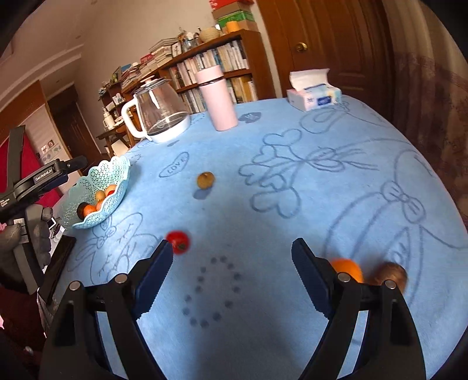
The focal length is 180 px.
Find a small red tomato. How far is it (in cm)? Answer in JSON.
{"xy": [178, 241], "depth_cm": 18.3}
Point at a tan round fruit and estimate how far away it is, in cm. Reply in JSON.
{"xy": [206, 180], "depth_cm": 26.1}
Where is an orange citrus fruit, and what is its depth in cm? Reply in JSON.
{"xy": [348, 267], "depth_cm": 10.6}
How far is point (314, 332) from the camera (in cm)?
9.5
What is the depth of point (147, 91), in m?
0.41
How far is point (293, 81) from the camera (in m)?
0.38
